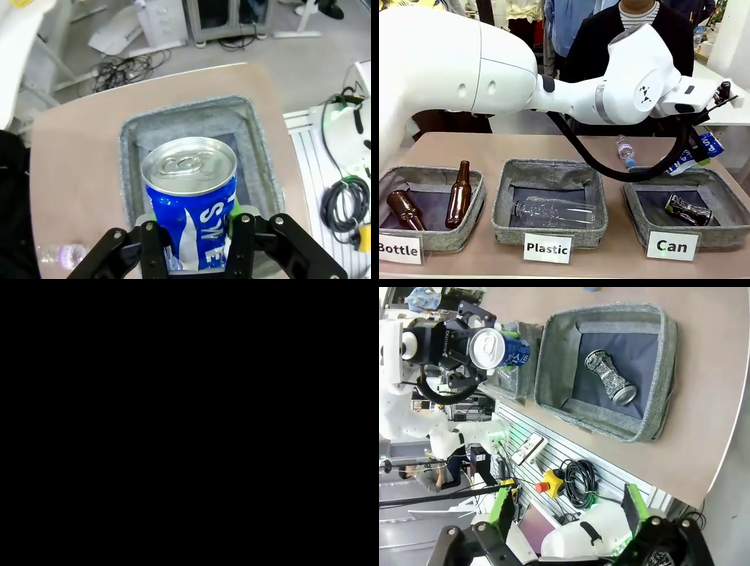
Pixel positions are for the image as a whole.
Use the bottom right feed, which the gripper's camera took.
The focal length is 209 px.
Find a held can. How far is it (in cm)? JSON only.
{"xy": [495, 348], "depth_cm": 24.3}
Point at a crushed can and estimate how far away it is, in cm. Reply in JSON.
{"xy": [611, 377], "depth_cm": 36.9}
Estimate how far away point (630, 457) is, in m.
0.400
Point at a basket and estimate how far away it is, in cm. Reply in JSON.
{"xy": [667, 356], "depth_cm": 26.6}
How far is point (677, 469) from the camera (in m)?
0.325
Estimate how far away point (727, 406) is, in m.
0.253
